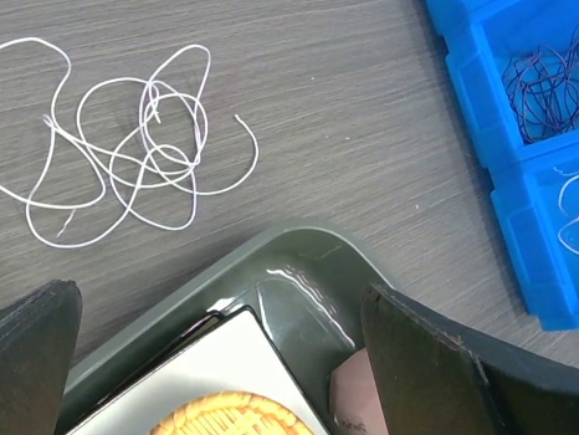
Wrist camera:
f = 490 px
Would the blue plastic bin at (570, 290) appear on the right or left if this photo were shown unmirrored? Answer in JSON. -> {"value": "right"}
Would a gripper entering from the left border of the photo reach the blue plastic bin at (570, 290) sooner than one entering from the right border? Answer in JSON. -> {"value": "no"}
